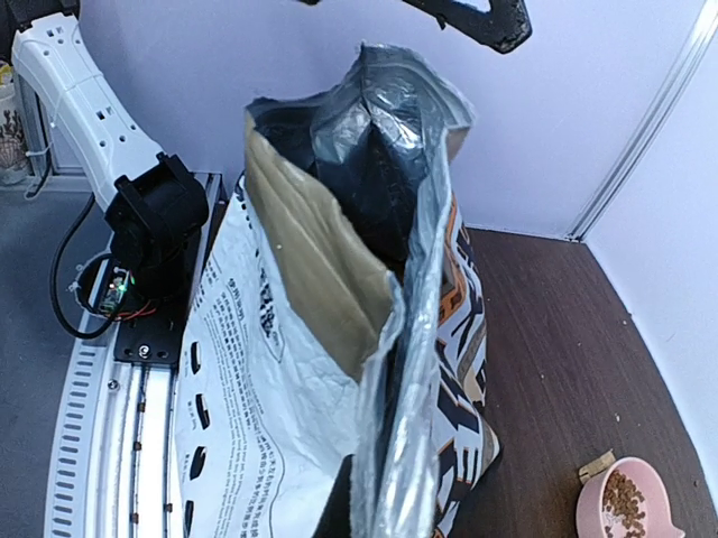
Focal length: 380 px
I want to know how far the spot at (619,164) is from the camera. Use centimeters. 62.5
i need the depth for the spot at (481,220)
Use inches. 27.4
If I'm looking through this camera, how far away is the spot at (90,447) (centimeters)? 24.6
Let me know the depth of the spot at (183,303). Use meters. 0.367
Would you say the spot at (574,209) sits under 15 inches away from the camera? no
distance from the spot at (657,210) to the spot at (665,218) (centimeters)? 2.4
